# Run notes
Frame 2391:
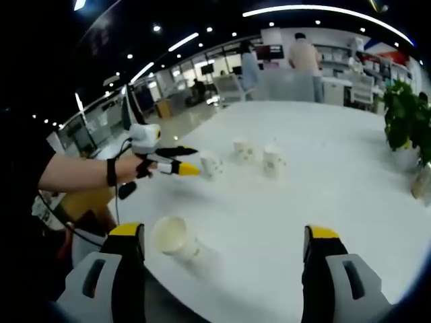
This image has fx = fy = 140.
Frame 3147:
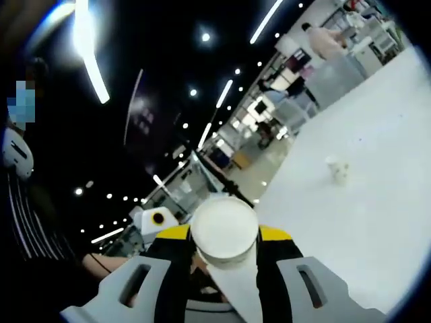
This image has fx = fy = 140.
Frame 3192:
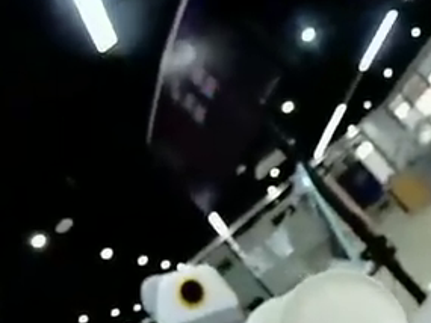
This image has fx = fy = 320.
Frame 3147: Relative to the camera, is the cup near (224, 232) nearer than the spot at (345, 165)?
Yes

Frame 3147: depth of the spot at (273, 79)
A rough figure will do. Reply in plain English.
Looking through the camera, the spot at (273, 79) is about 4717 mm away.

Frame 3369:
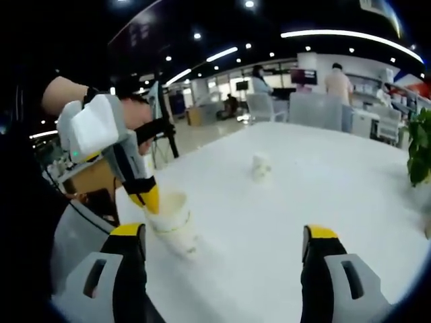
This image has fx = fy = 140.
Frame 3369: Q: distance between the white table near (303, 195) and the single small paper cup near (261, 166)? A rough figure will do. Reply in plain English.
Measured point to point, the white table near (303, 195) and the single small paper cup near (261, 166) are 145 mm apart.

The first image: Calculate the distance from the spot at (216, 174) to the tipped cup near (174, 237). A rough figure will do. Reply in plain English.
As the crow flies, the spot at (216, 174) to the tipped cup near (174, 237) is 243 mm.

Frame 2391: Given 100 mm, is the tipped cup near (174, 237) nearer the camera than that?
No

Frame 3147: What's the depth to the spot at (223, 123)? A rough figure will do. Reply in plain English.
The spot at (223, 123) has a depth from the camera of 5835 mm.

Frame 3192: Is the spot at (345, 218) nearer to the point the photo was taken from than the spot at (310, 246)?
Yes

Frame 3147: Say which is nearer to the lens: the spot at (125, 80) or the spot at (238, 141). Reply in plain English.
The nearer to the camera, of the spot at (125, 80) and the spot at (238, 141), is the spot at (125, 80).

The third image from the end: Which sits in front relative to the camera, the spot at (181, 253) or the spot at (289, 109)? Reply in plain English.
In the depth comparison of the spot at (181, 253) and the spot at (289, 109), the closer one is the spot at (181, 253).

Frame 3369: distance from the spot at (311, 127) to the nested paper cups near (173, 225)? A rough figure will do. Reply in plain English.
The spot at (311, 127) and the nested paper cups near (173, 225) are 1062 mm apart.

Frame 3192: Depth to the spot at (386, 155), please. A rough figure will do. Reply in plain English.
The spot at (386, 155) has a depth from the camera of 4909 mm.

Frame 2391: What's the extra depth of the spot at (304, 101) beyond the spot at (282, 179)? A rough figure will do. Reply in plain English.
From the viewpoint, the spot at (304, 101) is farther than the spot at (282, 179) by approximately 512 mm.

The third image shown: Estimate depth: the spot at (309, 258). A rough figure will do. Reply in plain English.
In camera coordinates, the spot at (309, 258) has a depth of 5529 mm.

